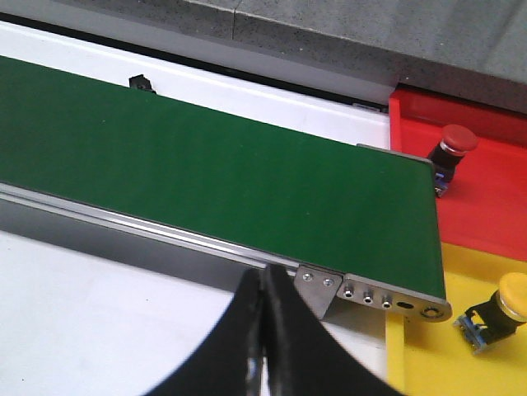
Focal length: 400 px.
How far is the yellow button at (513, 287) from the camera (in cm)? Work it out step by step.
Actual span ≈ 3.0 cm
Endpoints: (513, 272), (513, 310)
Apparent span = 310 - 272 = 38 px
Depth = focal length * actual span / apparent span = 400 * 3.0 / 38 = 31.6 cm
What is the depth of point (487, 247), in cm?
38.2
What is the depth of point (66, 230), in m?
0.34
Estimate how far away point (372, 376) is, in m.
0.06
